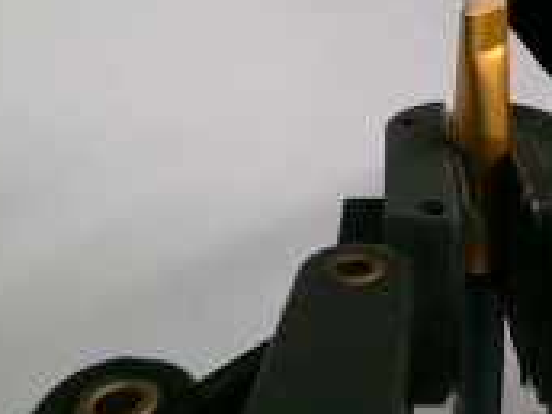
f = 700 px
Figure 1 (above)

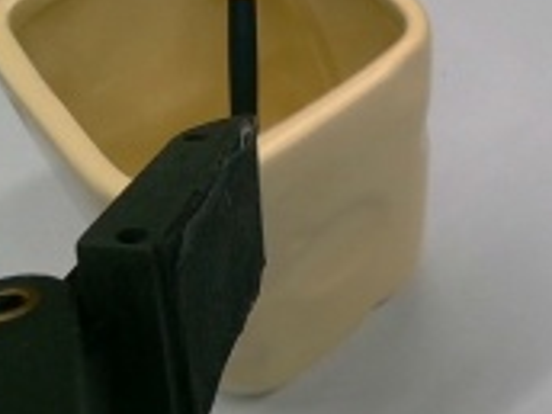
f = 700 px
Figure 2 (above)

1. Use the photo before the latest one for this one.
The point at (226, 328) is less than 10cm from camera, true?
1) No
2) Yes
1) No
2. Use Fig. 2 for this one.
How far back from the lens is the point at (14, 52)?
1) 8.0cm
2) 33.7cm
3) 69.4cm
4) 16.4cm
4) 16.4cm
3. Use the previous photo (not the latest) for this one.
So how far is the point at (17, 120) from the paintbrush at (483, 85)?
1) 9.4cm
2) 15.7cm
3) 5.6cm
2) 15.7cm
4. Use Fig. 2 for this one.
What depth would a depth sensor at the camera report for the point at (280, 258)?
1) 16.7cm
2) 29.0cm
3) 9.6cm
1) 16.7cm
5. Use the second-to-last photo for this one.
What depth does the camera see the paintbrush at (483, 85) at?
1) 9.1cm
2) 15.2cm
1) 9.1cm
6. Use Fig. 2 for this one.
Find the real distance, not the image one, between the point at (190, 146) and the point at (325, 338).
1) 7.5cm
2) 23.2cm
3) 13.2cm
3) 13.2cm
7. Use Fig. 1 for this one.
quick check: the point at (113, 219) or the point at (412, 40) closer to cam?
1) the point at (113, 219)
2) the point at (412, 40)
1) the point at (113, 219)
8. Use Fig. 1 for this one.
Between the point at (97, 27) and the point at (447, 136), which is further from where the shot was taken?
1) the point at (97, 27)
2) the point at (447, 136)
1) the point at (97, 27)
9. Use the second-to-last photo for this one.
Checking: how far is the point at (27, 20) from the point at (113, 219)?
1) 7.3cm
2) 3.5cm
1) 7.3cm
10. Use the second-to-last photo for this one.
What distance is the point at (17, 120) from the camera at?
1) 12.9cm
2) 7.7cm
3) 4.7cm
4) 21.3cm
4) 21.3cm
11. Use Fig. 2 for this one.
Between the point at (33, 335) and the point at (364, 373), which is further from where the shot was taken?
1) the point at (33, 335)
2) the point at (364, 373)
2) the point at (364, 373)
